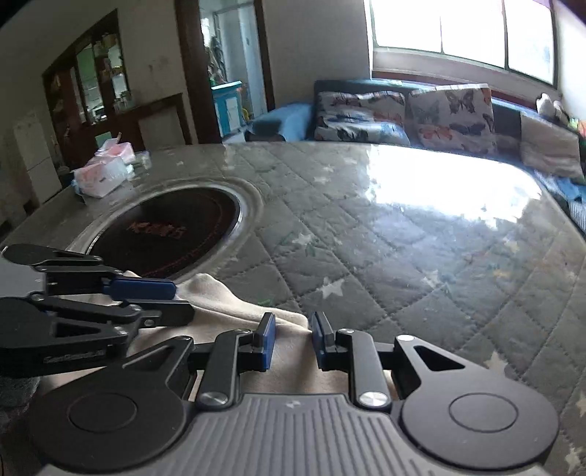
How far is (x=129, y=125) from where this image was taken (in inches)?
80.94

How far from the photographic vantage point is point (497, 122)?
132.6 cm

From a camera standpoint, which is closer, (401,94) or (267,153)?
(267,153)

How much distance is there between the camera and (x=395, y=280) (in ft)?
0.702

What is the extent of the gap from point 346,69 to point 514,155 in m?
1.391

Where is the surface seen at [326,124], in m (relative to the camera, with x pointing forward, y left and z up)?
(1.562, -0.206, 0.818)

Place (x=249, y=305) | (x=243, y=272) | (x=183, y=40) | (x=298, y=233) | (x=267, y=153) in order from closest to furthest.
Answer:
(x=249, y=305) → (x=243, y=272) → (x=298, y=233) → (x=267, y=153) → (x=183, y=40)

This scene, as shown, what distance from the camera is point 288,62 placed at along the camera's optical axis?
5.616 ft

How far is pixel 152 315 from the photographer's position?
15.1 cm

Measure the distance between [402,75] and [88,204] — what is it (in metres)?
2.274

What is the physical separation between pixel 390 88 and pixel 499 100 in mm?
858

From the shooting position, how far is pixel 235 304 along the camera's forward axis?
191 mm

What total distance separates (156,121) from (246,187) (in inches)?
99.23

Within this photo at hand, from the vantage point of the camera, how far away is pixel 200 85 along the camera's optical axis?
211.9 cm

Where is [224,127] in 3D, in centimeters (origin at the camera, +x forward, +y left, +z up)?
(300.1, 85.5, 156.7)

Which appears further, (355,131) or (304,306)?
(355,131)

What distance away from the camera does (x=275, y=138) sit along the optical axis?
128.8 cm
